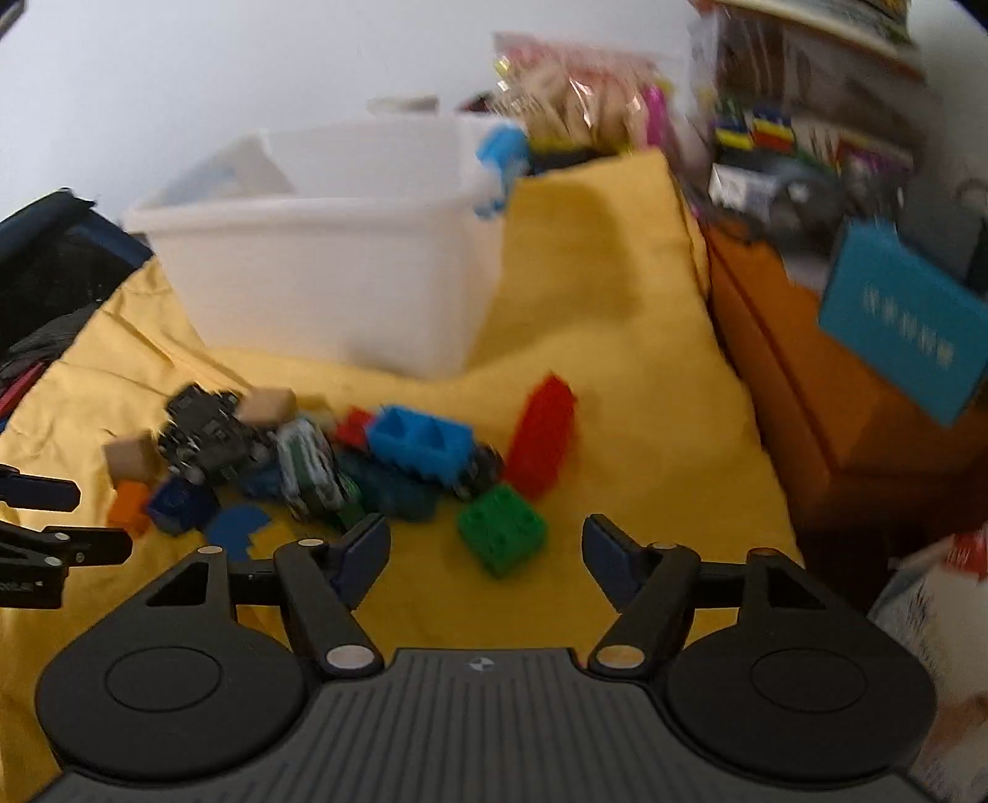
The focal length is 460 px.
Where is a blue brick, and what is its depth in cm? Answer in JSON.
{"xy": [430, 447], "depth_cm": 22.2}
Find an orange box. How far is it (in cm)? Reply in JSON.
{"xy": [125, 514], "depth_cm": 19.4}
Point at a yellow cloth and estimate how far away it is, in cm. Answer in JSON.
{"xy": [598, 302], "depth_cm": 36.9}
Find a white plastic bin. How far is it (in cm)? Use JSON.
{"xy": [341, 241], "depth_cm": 22.4}
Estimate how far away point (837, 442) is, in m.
0.194
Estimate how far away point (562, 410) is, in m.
0.251
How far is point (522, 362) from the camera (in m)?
0.319
